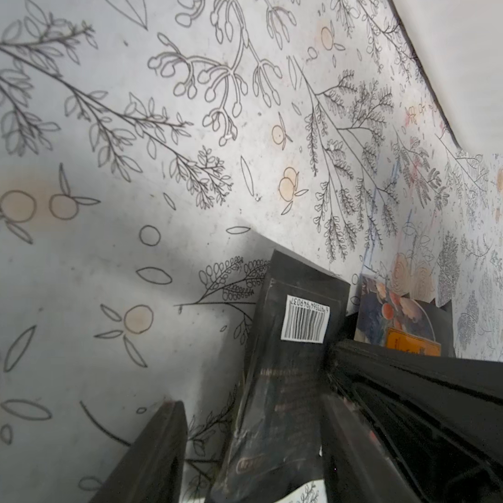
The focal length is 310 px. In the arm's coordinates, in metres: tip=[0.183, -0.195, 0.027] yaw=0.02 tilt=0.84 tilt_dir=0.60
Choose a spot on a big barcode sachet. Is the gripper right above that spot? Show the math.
Big barcode sachet: at (271, 457)
Where the gripper would land: (212, 389)
Error right in the image ≈ 0.023 m
Error up in the image ≈ -0.032 m
Image right, in the arm's axes = (cos(yaw), sin(yaw)) = (cos(0.02), sin(0.02)) = (1.000, 0.020)
Image up, in the arm's axes = (-sin(yaw), cos(yaw)) = (-0.020, 1.000)
Move = error right * image right + error up * image up = 0.023 * (1.000, 0.020) + (-0.032) * (-0.020, 1.000) = (0.024, -0.032) m
Target = tip + move = (0.183, -0.195) + (0.024, -0.032) = (0.207, -0.227) m
Length of the move = sqrt(0.024^2 + (-0.032)^2) = 0.040 m
Lined up (within 0.02 m)? 0.040 >= 0.02, so no
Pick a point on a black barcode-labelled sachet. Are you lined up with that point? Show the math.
Black barcode-labelled sachet: at (307, 316)
Where the gripper would land: (212, 389)
Error right in the image ≈ 0.045 m
Error up in the image ≈ 0.016 m
Image right, in the arm's axes = (cos(yaw), sin(yaw)) = (cos(0.02), sin(0.02)) = (1.000, 0.020)
Image up, in the arm's axes = (-sin(yaw), cos(yaw)) = (-0.020, 1.000)
Move = error right * image right + error up * image up = 0.045 * (1.000, 0.020) + 0.016 * (-0.020, 1.000) = (0.045, 0.017) m
Target = tip + move = (0.183, -0.195) + (0.045, 0.017) = (0.228, -0.178) m
Length of the move = sqrt(0.045^2 + 0.017^2) = 0.048 m
Lined up (within 0.02 m)? 0.048 >= 0.02, so no
